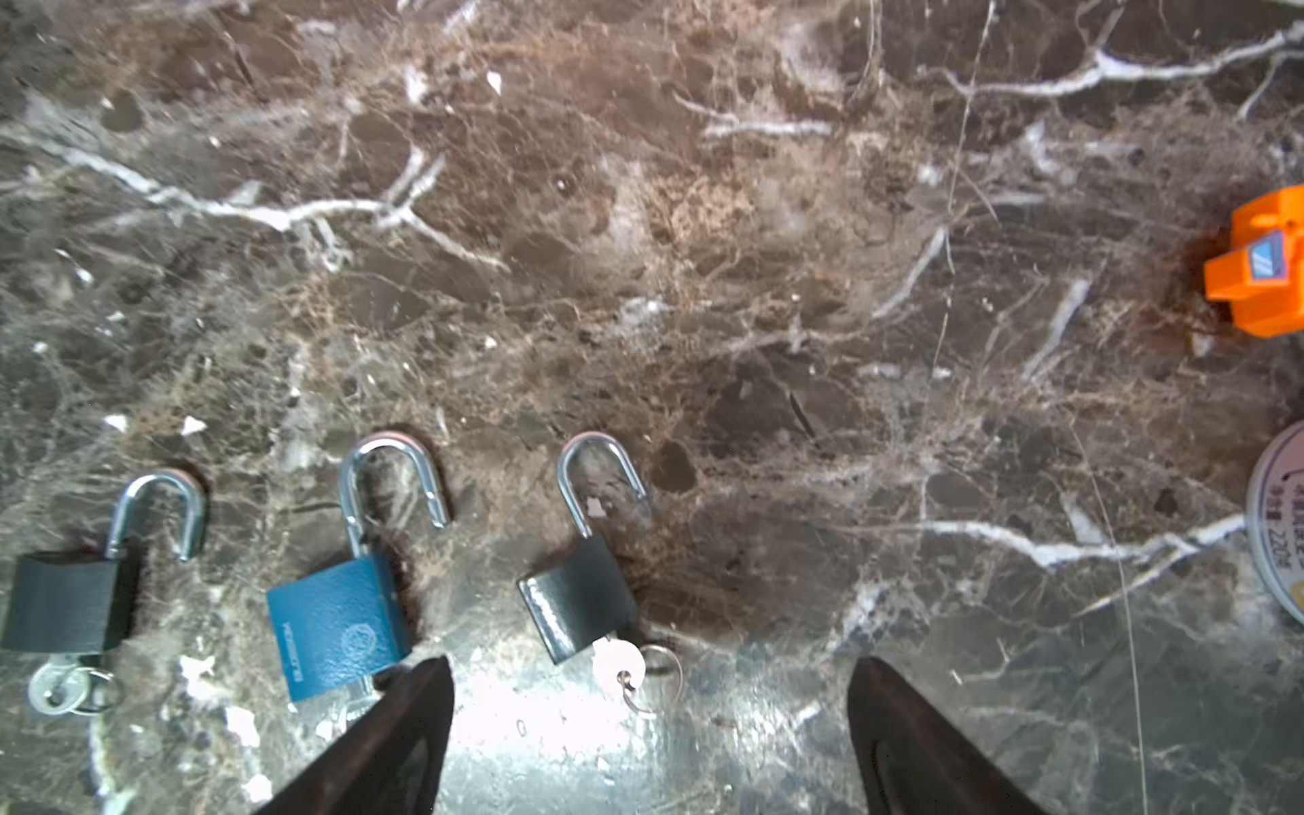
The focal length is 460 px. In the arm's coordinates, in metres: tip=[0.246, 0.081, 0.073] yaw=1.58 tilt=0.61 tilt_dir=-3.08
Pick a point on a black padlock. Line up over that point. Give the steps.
Black padlock: at (577, 595)
Where the gripper would land: (649, 607)
Error right in the image ≈ -0.022 m
Error up in the image ≈ 0.006 m
Image right, in the arm's axes = (cos(yaw), sin(yaw)) = (cos(1.58), sin(1.58)) = (-0.009, 1.000)
Image up, in the arm's axes = (-sin(yaw), cos(yaw)) = (-1.000, -0.009)
Move = error right × image right + error up × image up = -0.022 × (-0.009, 1.000) + 0.006 × (-1.000, -0.009) = (-0.006, -0.022) m
Goal = tip + move = (0.246, 0.081) + (-0.006, -0.022) = (0.240, 0.059) m
Length of the move = √((-0.006)² + (-0.022)²) = 0.023 m
Already lined up (within 0.02 m)? 0.023 ≥ 0.02, so no
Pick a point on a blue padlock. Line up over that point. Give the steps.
Blue padlock: at (337, 615)
Where the gripper would land: (649, 607)
Error right in the image ≈ -0.098 m
Error up in the image ≈ 0.001 m
Image right, in the arm's axes = (cos(yaw), sin(yaw)) = (cos(1.58), sin(1.58)) = (-0.009, 1.000)
Image up, in the arm's axes = (-sin(yaw), cos(yaw)) = (-1.000, -0.009)
Move = error right × image right + error up × image up = -0.098 × (-0.009, 1.000) + 0.001 × (-1.000, -0.009) = (0.000, -0.098) m
Goal = tip + move = (0.246, 0.081) + (0.000, -0.098) = (0.246, -0.017) m
Length of the move = √(0.000² + (-0.098)²) = 0.098 m
Already lined up (within 0.02 m)? 0.098 ≥ 0.02, so no
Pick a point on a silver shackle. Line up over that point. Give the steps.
Silver shackle: at (396, 439)
Where the gripper would land: (649, 607)
Error right in the image ≈ -0.087 m
Error up in the image ≈ 0.054 m
Image right, in the arm's axes = (cos(yaw), sin(yaw)) = (cos(1.58), sin(1.58)) = (-0.009, 1.000)
Image up, in the arm's axes = (-sin(yaw), cos(yaw)) = (-1.000, -0.009)
Move = error right × image right + error up × image up = -0.087 × (-0.009, 1.000) + 0.054 × (-1.000, -0.009) = (-0.053, -0.087) m
Goal = tip + move = (0.246, 0.081) + (-0.053, -0.087) = (0.193, -0.006) m
Length of the move = √((-0.053)² + (-0.087)²) = 0.102 m
Already lined up (within 0.02 m)? 0.102 ≥ 0.02, so no
